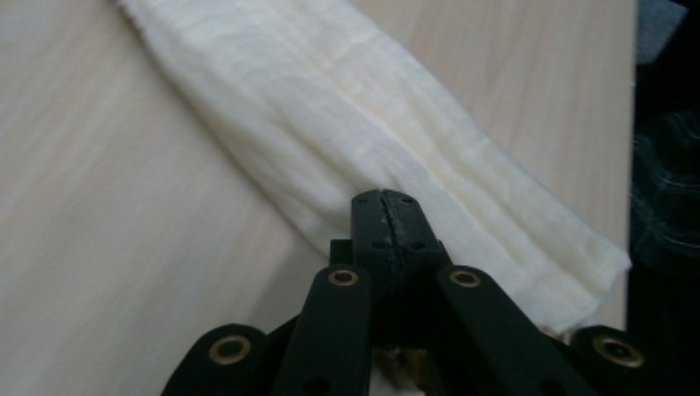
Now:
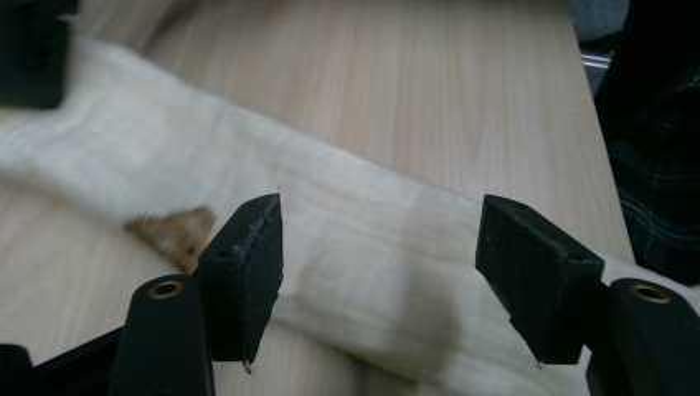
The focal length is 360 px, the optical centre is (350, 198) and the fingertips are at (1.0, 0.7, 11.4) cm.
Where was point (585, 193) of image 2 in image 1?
[597, 154]
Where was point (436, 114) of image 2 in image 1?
[463, 27]
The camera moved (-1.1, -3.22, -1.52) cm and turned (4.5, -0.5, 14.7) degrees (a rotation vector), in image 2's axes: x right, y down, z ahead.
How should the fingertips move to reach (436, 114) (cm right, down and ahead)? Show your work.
Same point in image 1: (463, 27)
Lens distortion: small
With the camera's turn undone = (463, 27) rotated by (-4.5, 0.5, -14.7) degrees = (420, 38)
Shift in y = 38 - 114 = -76 px
Pixels from centre = 38 - 198 = -160 px
Depth = (focal length · move down - pixels from centre · move ahead) / shift = (360 · (-3.22) - (-160) · (-1.52)) / (-76) = (-1159.2 - 243.2) / (-76) = -1402.4 / (-76) = 18.5 cm
Right of the camera = (x - centre x) · depth / focal length = (436 - 350) · 18.5 / 360 = 4.4 cm
Down from the camera = (y - centre y) · depth / focal length = (114 - 198) · 18.5 / 360 = -4.3 cm
From the fingertips = (right, down, depth) - fingertips = (4.4, -4.3, 18.5) - (1.0, 0.7, 11.4) = (3.4, -5.0, 7.1) cm
Is that point where the fingertips would close? no
